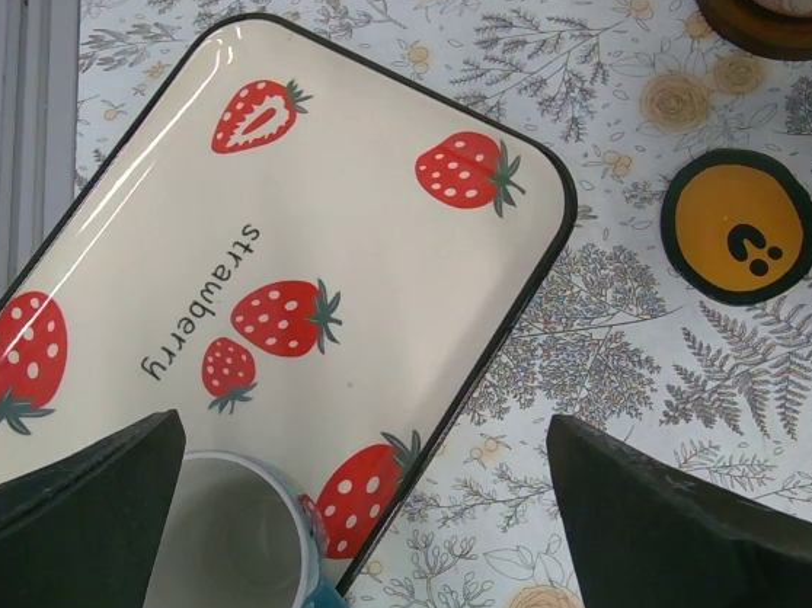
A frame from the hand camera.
The real width of the orange coaster seen at (738, 216) is roughly 3.4 inches.
The estimated depth of the orange coaster seen at (738, 216) from the camera is 13.6 inches.
In this image, the depth of the dark brown coaster seen at (777, 37) is roughly 14.0 inches.
Measured point to point, the dark brown coaster seen at (777, 37) and the orange coaster seen at (738, 216) are 4.3 inches apart.
